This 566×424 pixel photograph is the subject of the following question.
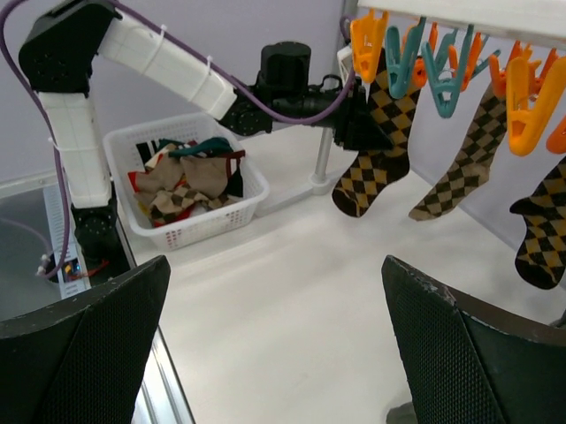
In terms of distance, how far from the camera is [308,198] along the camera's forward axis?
0.81m

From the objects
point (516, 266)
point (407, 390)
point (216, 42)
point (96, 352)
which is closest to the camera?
point (96, 352)

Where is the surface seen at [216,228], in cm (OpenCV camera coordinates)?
(-13.1, 2.6, 68.2)

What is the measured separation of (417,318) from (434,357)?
1.4 cm

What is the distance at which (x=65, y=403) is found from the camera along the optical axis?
78mm

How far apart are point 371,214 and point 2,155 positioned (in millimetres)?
827

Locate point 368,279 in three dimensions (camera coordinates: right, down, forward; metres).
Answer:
(0.163, 0.124, 0.662)

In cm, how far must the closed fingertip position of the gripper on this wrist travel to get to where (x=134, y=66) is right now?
38.9

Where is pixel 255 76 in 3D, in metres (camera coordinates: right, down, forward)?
(-0.076, -0.378, 0.941)

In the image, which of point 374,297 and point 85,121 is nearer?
point 85,121

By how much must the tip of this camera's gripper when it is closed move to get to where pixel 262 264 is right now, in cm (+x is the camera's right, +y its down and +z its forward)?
(-3.6, 7.6, 52.3)

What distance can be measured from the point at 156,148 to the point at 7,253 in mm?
367

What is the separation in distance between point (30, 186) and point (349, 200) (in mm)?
714

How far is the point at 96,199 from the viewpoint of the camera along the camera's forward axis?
546 mm

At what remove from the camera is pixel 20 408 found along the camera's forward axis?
0.07m

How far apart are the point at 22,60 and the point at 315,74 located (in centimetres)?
80.6

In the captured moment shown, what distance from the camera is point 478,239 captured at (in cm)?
75.3

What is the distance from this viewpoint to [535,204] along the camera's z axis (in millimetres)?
526

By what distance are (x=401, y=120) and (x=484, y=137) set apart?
0.508 feet

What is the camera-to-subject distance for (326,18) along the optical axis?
938 millimetres

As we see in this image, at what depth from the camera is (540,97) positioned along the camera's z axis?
0.20 meters

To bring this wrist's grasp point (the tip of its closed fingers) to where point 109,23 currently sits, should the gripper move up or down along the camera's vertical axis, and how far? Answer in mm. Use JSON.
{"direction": "up", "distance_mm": 233}

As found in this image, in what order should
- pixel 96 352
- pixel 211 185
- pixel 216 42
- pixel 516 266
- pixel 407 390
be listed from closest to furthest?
pixel 96 352 → pixel 407 390 → pixel 516 266 → pixel 211 185 → pixel 216 42

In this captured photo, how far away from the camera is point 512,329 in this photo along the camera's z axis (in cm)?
7.6

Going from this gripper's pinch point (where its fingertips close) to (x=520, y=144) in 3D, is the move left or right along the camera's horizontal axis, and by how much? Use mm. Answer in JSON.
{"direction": "right", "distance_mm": 152}

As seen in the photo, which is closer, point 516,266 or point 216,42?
point 516,266
